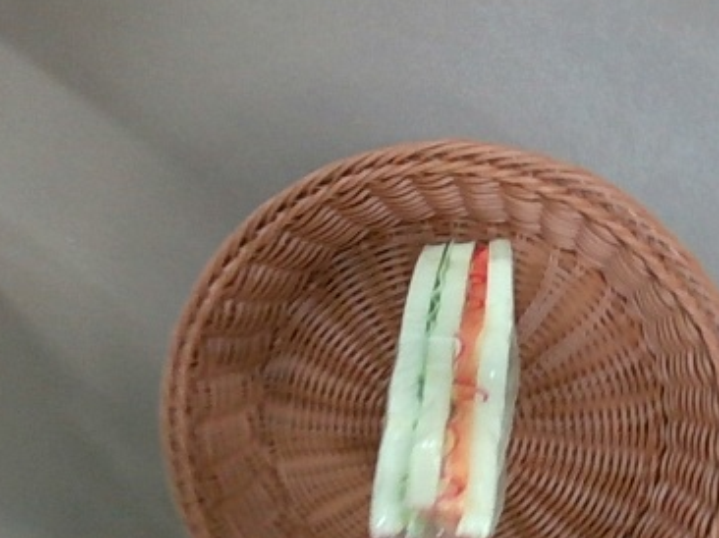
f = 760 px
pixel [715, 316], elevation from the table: 57 mm
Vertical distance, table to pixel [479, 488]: 119 mm
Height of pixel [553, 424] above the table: 20 mm
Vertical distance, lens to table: 401 mm
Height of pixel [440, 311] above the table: 60 mm
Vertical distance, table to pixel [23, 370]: 0 mm
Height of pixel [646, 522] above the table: 16 mm
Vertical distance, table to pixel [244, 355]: 22 mm
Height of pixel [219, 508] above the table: 41 mm
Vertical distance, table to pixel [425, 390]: 89 mm
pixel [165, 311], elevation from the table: 0 mm
